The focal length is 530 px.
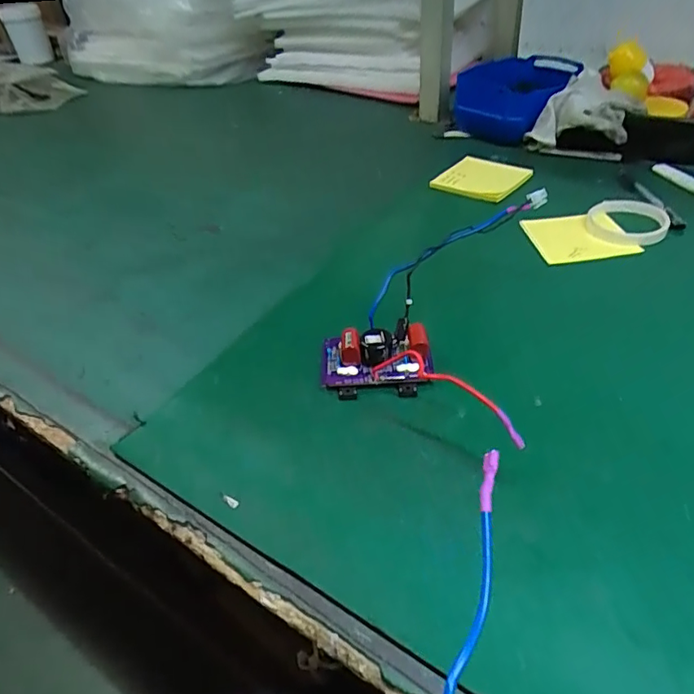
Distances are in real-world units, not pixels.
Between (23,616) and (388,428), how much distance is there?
3.586 feet

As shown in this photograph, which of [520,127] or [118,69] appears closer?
[520,127]

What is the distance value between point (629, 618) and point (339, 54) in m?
1.192

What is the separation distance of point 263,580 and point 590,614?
0.201 m

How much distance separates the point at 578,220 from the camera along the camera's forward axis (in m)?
0.644

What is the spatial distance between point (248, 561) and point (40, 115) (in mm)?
1239

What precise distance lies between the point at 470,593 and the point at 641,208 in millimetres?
530

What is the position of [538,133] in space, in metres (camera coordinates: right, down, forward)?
(0.301, -0.335, 0.834)

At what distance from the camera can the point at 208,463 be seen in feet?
1.341

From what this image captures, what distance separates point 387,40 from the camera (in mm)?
1123

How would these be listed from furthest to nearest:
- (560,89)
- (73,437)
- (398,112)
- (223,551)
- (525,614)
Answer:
1. (398,112)
2. (560,89)
3. (73,437)
4. (223,551)
5. (525,614)

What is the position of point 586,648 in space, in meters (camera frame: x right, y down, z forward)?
(0.135, 0.170, 0.299)

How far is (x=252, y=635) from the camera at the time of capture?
0.788 m

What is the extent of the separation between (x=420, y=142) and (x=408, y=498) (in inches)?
32.26

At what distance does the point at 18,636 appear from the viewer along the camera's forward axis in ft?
3.533

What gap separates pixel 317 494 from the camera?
1.250 ft

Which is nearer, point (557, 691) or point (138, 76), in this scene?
point (557, 691)

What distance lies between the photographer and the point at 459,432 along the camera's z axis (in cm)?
41.9

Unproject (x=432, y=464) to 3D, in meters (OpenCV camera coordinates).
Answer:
(0.065, 0.089, 0.399)

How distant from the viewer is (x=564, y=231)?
2.038 feet

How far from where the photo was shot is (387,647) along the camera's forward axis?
0.998 feet

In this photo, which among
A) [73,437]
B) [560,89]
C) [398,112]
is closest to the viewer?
[73,437]
